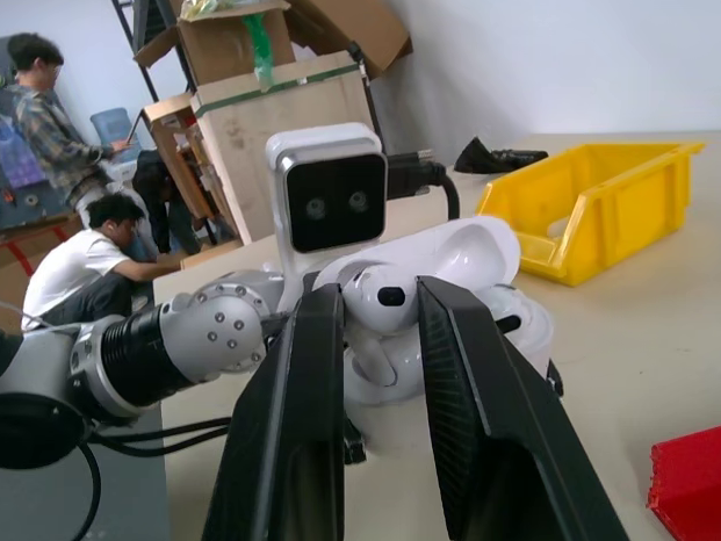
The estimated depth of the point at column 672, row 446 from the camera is 19.0 centimeters.
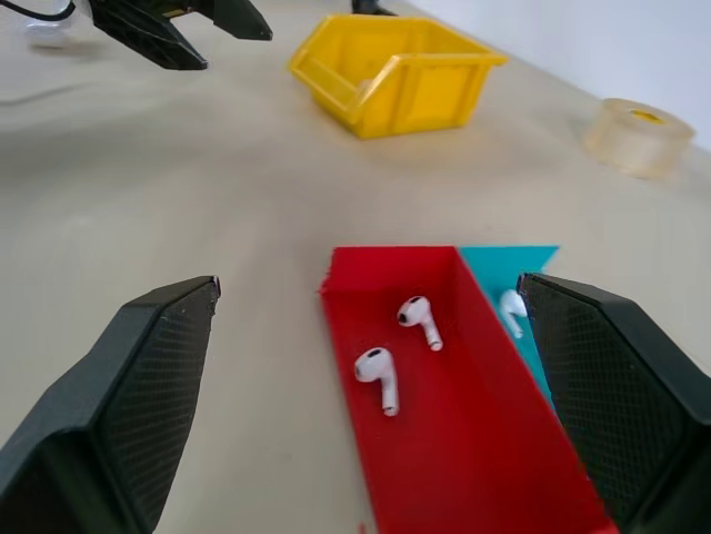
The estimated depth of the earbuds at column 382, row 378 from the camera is 22.5 centimeters.
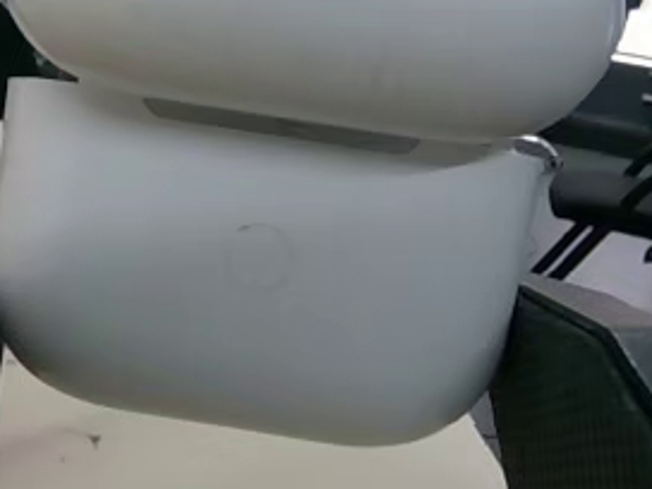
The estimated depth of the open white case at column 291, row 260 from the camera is 8.5 centimeters.
